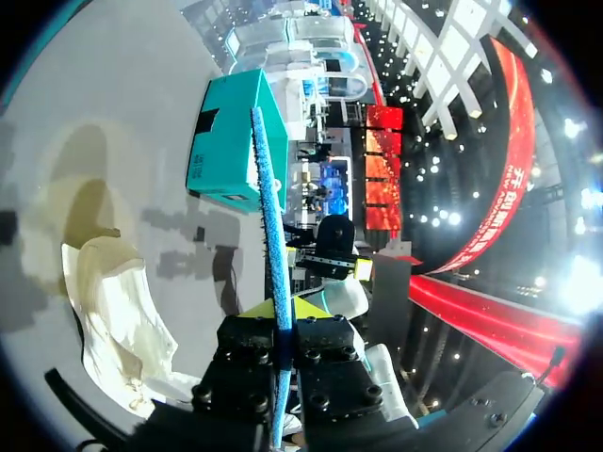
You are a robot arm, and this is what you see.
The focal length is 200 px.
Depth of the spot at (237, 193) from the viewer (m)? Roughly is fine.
0.4m
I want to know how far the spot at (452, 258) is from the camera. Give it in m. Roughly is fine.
3.7m
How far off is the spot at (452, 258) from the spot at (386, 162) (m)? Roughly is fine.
3.5m
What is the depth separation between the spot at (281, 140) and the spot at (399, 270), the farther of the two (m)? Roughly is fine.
1.4m
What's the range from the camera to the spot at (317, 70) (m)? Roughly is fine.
4.1m
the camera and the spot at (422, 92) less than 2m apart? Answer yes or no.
no
